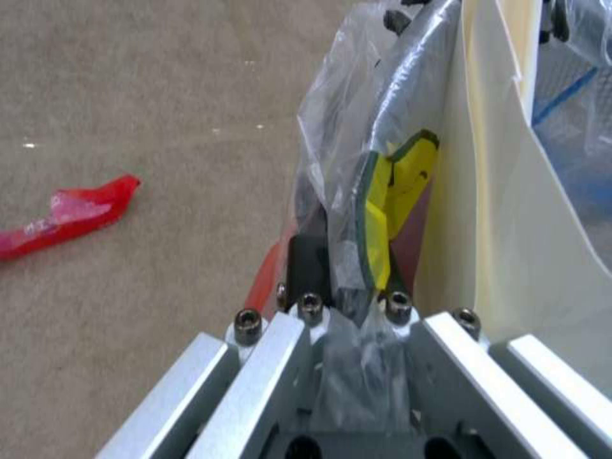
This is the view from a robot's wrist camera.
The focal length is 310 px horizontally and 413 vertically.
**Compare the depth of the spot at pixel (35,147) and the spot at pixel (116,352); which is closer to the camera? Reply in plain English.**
The spot at pixel (116,352), it seems.

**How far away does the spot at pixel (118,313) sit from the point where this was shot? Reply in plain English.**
It's about 45.8 centimetres away.

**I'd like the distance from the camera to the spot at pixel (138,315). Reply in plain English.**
I'd estimate 46.5 centimetres.

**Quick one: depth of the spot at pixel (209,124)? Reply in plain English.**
About 66.8 centimetres from the camera.

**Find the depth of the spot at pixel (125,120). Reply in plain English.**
Estimated at 61.0 centimetres.

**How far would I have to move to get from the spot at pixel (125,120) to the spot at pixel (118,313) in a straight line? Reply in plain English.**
roughly 30.7 centimetres

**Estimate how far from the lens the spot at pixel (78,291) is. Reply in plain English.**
Maybe 45.4 centimetres.

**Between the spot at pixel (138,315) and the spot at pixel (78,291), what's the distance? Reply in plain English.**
It's about 9.0 centimetres.

